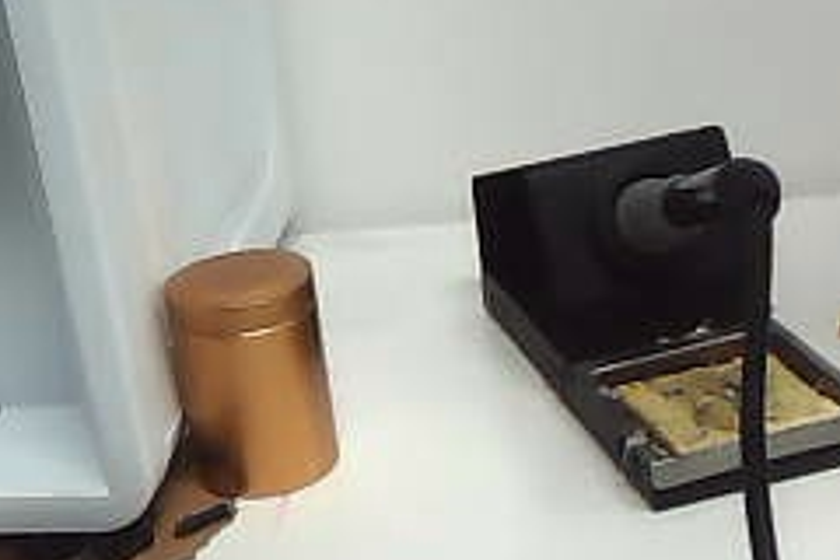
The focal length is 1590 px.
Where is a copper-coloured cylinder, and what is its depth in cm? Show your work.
Pixel: (243, 309)
Endpoints: (234, 253), (268, 495)
Apparent size = √((268 − 234)² + (495 − 253)²) = 244 px
Physical size ≈ 7.5 cm
Distance from the camera = focal length × physical size / apparent size = 1590 × 7.5 / 244 = 48.9 cm
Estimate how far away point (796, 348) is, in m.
0.49
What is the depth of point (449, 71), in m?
0.65
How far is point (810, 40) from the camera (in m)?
0.63
